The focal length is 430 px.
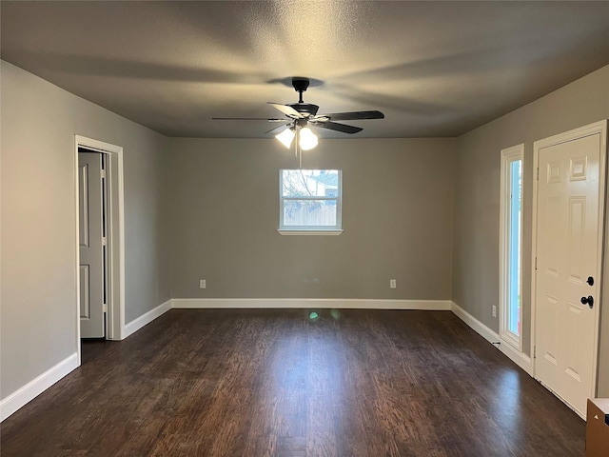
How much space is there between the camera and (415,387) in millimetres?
3547

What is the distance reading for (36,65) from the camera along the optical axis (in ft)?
9.66

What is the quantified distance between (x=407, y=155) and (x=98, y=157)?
13.0 feet

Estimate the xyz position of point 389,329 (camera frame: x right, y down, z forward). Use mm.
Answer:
(1024, 1218, 5215)

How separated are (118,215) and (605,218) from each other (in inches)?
174

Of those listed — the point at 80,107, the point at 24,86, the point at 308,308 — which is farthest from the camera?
the point at 308,308

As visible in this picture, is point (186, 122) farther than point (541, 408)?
Yes

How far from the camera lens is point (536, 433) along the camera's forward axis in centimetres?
282

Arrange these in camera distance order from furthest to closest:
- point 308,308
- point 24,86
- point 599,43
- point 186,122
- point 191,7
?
point 308,308, point 186,122, point 24,86, point 599,43, point 191,7

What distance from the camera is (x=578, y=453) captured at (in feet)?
8.51

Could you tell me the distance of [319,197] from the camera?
20.6 feet

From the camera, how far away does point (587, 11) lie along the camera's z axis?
6.70 ft

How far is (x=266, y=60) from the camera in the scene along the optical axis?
2773 millimetres

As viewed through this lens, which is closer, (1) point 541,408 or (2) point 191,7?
(2) point 191,7

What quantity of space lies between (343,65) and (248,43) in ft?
2.27

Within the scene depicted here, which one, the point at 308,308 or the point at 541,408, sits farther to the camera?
the point at 308,308

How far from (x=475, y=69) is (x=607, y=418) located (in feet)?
7.16

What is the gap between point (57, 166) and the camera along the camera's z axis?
3564mm

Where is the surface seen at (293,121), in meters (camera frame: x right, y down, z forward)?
(-0.09, -0.86, 3.49)

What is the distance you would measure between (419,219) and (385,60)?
12.2 ft

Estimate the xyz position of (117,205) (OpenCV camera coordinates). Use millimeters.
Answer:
(-2025, -253, 4699)

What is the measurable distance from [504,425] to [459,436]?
0.38 meters

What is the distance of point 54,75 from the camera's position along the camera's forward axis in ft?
10.5
